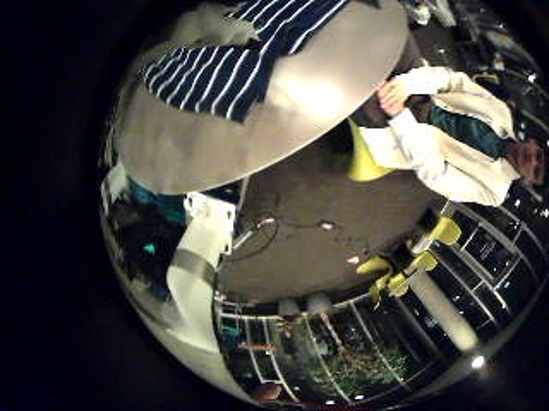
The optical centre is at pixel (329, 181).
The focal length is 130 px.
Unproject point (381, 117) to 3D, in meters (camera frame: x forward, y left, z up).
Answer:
(0.403, -0.184, 0.223)

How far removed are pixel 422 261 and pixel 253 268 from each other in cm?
305.6

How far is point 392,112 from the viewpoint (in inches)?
14.78

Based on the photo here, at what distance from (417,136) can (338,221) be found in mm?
1181

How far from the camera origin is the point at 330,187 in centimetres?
115.5

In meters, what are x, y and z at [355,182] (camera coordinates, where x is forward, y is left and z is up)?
(1.226, -0.258, -0.014)

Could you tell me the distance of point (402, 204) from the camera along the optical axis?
65.76 inches

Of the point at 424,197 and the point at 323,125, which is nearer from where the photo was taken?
the point at 323,125

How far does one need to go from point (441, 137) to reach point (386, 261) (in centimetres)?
260.9

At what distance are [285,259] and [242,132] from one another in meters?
1.65

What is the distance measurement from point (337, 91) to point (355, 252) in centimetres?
205.9

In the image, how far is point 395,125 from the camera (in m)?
0.39

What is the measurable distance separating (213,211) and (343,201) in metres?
1.13

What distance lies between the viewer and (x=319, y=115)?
0.19 metres

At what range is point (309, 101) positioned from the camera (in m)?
0.17

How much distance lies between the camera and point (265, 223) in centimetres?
109.6

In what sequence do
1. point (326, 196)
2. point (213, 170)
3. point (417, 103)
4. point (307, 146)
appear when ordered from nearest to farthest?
point (213, 170), point (417, 103), point (307, 146), point (326, 196)

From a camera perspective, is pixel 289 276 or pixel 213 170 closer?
pixel 213 170

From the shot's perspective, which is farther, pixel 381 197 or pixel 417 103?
pixel 381 197

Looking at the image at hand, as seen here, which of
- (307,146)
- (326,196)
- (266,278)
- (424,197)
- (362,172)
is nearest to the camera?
(362,172)

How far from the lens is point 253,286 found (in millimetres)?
1460

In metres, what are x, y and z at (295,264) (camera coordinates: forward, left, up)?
(1.473, 0.435, -1.097)

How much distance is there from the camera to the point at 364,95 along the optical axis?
196 mm
